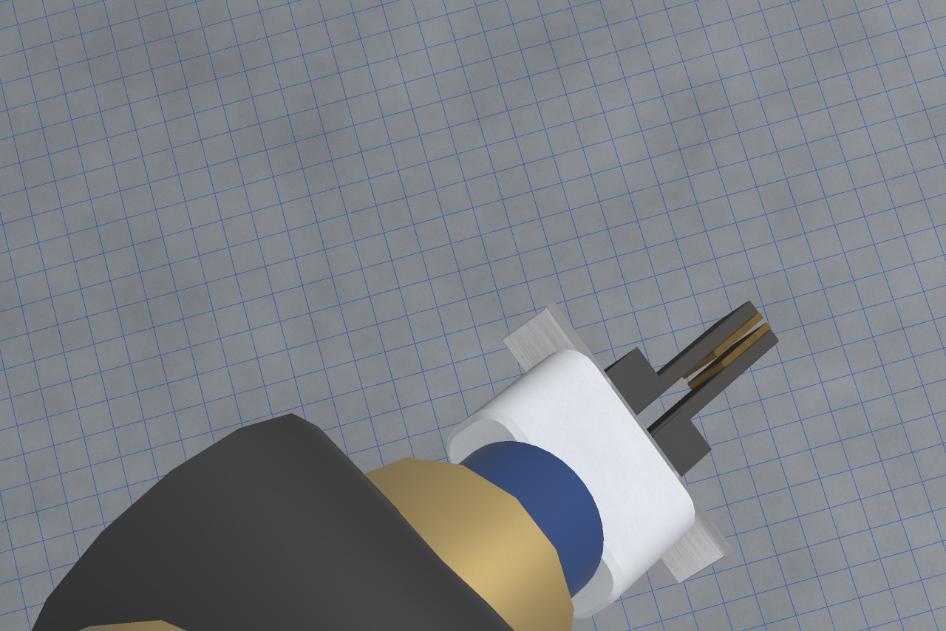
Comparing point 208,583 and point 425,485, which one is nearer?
point 208,583

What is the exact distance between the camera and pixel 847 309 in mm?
1364

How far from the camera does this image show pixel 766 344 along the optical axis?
974 millimetres

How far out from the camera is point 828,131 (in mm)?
1395

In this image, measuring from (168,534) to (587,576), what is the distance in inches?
6.13

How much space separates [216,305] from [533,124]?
0.17 metres

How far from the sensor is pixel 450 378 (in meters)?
1.37

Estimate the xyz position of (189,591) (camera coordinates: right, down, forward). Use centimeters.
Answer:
(-6.8, 6.6, 73.3)

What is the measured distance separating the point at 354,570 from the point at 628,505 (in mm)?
154

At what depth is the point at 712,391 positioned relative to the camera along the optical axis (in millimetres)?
941

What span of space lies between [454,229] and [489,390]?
80mm

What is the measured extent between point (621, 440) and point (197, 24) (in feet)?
1.99

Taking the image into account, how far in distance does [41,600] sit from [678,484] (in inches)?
20.58

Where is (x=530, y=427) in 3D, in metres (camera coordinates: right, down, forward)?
(0.016, 0.032, 0.862)

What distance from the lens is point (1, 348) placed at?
4.567 ft

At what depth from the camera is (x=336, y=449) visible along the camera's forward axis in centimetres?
78.7

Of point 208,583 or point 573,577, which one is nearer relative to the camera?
point 208,583

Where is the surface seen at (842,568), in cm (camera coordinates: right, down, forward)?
(16.0, 10.9, 132.3)

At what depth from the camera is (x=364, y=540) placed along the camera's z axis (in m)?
0.75

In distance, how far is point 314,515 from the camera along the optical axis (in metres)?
0.75
